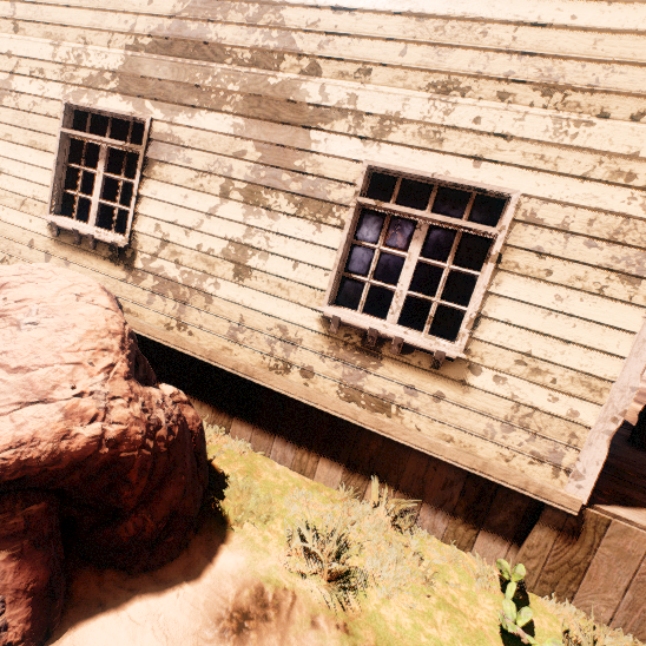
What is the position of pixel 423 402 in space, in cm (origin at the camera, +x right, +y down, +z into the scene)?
(97, 77, 364)

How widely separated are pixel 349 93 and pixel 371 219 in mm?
1184

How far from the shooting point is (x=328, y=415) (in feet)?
13.4

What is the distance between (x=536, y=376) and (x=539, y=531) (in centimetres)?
141

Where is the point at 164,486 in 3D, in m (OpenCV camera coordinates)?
(-1.11, 1.14, 2.61)

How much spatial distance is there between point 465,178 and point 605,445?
2.56m

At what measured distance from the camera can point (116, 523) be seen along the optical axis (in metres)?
2.47

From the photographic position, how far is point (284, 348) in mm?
4061

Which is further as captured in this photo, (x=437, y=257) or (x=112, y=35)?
(x=437, y=257)

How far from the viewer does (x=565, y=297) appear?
320cm

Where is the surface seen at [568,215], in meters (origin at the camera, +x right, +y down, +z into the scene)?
(2.03, -0.89, 3.15)

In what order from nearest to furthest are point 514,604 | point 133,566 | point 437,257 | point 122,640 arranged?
point 122,640 → point 133,566 → point 514,604 → point 437,257

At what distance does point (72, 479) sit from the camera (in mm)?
2133

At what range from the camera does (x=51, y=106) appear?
15.9 ft

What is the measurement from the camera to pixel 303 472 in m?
4.23

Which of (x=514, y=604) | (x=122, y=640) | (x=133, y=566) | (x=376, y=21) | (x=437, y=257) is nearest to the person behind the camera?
(x=122, y=640)

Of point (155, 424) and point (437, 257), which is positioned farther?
point (437, 257)

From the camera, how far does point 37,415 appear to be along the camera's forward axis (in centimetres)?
204

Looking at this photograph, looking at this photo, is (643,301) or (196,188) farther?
(196,188)

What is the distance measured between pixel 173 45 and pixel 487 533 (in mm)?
6089

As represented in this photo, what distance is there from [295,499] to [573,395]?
2699 mm

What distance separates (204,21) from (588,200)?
4.19 metres

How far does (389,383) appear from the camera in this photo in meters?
3.74
